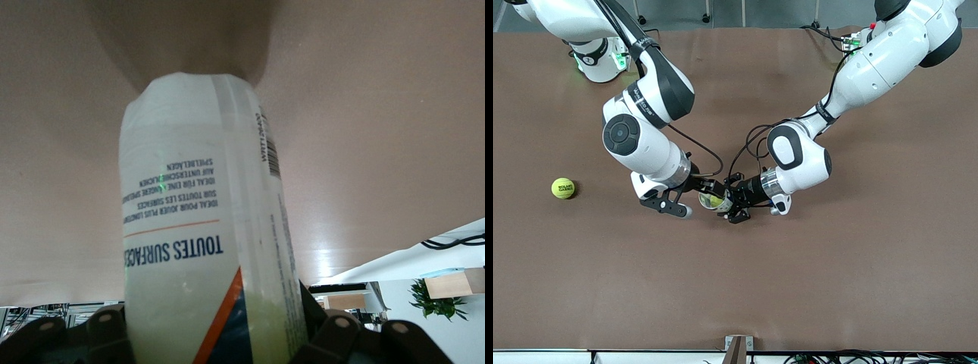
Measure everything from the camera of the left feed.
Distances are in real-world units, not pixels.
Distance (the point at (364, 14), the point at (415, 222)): 392 mm
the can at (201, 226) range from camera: 102 mm
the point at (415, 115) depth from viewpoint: 195 mm
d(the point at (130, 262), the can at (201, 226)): 33 mm
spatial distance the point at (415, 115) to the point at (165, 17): 167 mm
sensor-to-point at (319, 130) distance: 204 mm
